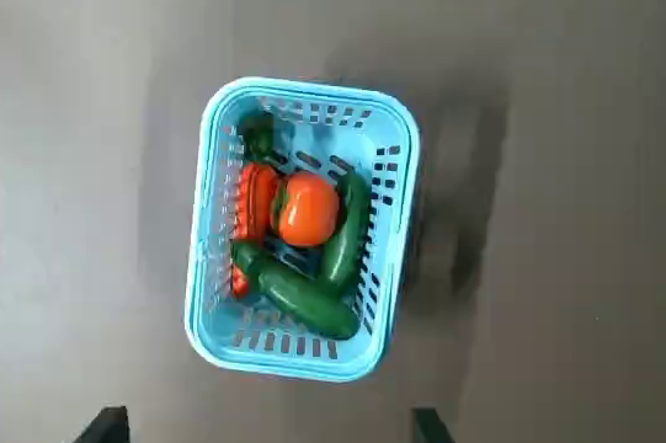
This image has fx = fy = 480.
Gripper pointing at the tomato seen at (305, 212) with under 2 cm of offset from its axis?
no
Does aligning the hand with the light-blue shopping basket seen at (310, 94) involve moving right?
yes
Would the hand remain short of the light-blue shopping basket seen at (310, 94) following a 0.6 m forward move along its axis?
no
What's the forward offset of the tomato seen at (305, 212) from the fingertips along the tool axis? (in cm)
The tomato seen at (305, 212) lies ahead of the gripper tips, along the gripper axis, by 36.5 cm.
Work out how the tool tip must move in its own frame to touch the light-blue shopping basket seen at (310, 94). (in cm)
The TCP reaches the light-blue shopping basket seen at (310, 94) after a tool-frame translation of 1.8 cm right, 15.8 cm up and 29.3 cm forward.
